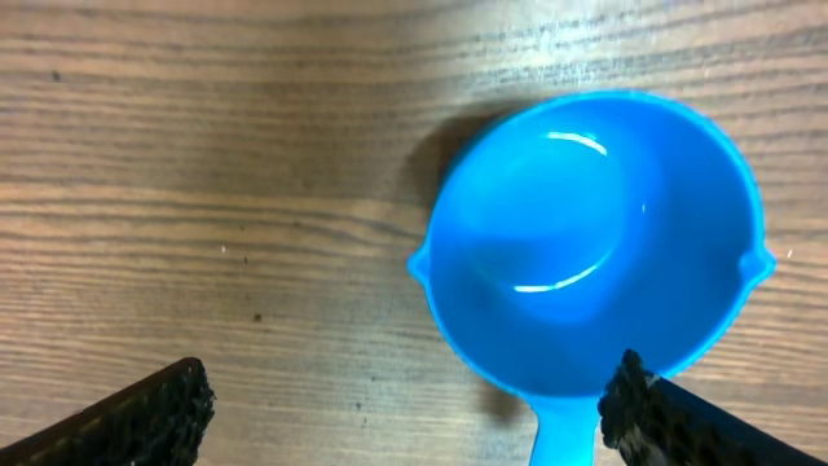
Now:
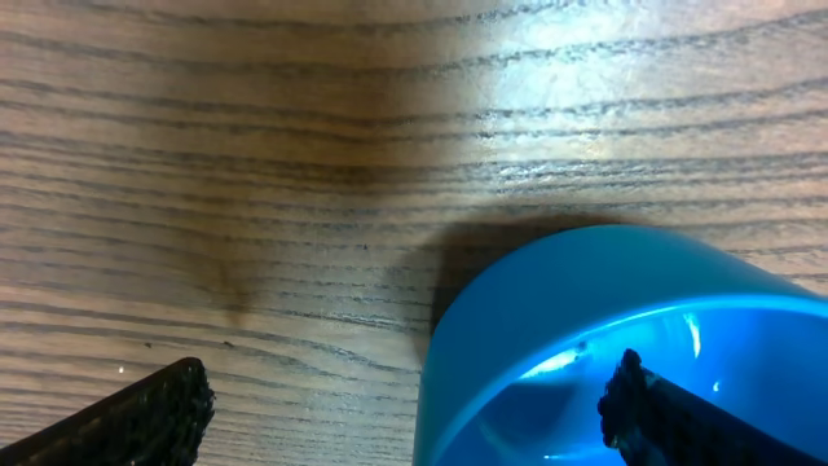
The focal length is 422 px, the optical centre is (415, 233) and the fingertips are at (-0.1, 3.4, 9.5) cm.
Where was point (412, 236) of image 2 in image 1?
[419, 131]
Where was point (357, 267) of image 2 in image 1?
[384, 158]
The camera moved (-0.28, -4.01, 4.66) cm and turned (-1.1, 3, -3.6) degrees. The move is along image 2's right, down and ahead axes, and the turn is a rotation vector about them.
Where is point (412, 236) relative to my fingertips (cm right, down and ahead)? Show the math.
In image 1: (419, 131)
Lens distortion: small
Corrected for the turn = (419, 131) rotated by (1.1, -3, 3.6) degrees = (404, 122)
Disparity in y = 122 - 236 = -114 px
Pixels from centre = 122 - 233 = -111 px
Depth = (focal length × move down - pixels from centre × move ahead) / disparity = (422 × (-4.01) - (-111) × 4.66) / (-114) = (-1692.22 - (-517.26)) / (-114) = -1174.96 / (-114) = 10.3 cm
Right of the camera = (x - centre x) × depth / focal length = (412 - 415) × 10.3 / 422 = -0.1 cm
Down from the camera = (y - centre y) × depth / focal length = (236 - 233) × 10.3 / 422 = 0.1 cm
From the fingertips = (right, down, depth) - fingertips = (-0.1, 0.1, 10.3) - (-0.1, 3.4, 9.5) = (0.0, -3.3, 0.8) cm
Is that point where the fingertips would close? no
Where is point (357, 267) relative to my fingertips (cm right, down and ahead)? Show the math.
In image 1: (384, 158)
Lens distortion: small
Corrected for the turn = (384, 158) rotated by (1.1, -3, 3.6) degrees = (367, 147)
Disparity in y = 147 - 267 = -120 px
Pixels from centre = 147 - 233 = -86 px
Depth = (focal length × move down - pixels from centre × move ahead) / disparity = (422 × (-4.01) - (-86) × 4.66) / (-120) = (-1692.22 - (-400.76)) / (-120) = -1291.46 / (-120) = 10.8 cm
Right of the camera = (x - centre x) × depth / focal length = (357 - 415) × 10.8 / 422 = -1.5 cm
Down from the camera = (y - centre y) × depth / focal length = (267 - 233) × 10.8 / 422 = 0.9 cm
From the fingertips = (right, down, depth) - fingertips = (-1.5, 0.9, 10.8) - (-0.1, 3.4, 9.5) = (-1.4, -2.5, 1.3) cm
Is that point where the fingertips would close? no
